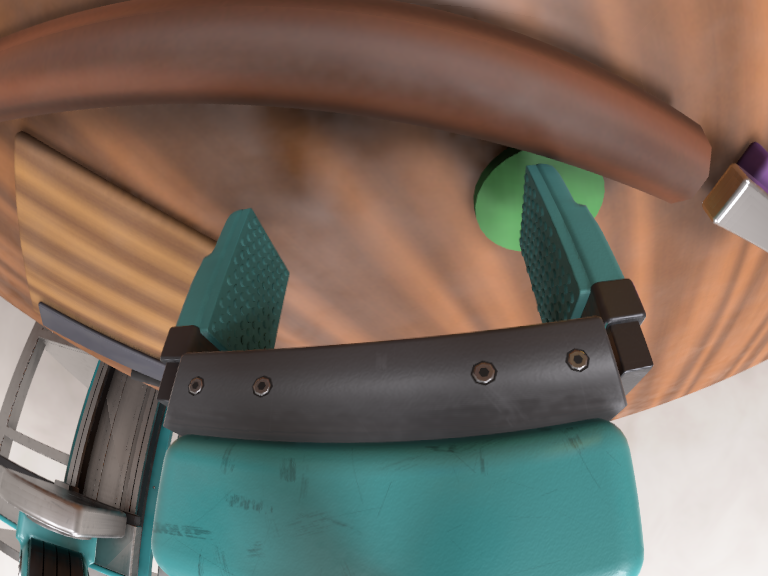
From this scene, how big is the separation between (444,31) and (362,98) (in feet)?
0.09

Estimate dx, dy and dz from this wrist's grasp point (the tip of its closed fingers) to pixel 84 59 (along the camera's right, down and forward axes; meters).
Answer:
(-0.087, -0.041, -0.067)

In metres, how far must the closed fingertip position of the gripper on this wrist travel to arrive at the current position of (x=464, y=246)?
0.06

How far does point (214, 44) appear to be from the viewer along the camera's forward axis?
0.07 metres

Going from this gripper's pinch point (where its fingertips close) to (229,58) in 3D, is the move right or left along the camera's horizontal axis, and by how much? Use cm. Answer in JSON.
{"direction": "left", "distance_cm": 4.1}

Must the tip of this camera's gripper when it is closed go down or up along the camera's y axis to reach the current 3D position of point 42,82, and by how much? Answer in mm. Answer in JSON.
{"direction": "up", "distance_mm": 41}

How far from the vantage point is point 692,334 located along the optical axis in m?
0.25

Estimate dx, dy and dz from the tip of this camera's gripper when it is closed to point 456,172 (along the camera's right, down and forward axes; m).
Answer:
(0.027, -0.023, 0.011)

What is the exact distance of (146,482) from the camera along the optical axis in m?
0.51

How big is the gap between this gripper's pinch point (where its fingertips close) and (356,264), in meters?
0.06

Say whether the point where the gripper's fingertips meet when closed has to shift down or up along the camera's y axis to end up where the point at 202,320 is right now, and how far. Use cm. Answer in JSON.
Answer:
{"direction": "down", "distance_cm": 3.2}

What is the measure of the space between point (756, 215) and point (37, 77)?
28.3 cm

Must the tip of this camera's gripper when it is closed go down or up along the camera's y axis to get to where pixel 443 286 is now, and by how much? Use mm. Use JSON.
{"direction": "down", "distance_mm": 22}

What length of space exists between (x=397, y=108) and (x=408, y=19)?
0.02m

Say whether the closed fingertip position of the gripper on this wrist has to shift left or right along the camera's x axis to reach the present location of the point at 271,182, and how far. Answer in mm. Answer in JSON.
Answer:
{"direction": "left", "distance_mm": 51}

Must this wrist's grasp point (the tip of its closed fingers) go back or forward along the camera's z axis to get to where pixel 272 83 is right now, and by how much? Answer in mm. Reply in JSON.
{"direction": "back", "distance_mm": 51}

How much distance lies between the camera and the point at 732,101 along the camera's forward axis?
0.298 feet

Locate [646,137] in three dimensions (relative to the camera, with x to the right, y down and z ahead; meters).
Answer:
(0.080, -0.046, 0.084)

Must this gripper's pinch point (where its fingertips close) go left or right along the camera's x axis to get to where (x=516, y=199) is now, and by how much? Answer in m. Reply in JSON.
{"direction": "right", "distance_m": 0.053}

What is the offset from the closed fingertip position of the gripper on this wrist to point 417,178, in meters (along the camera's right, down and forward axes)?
(0.011, -0.021, 0.014)
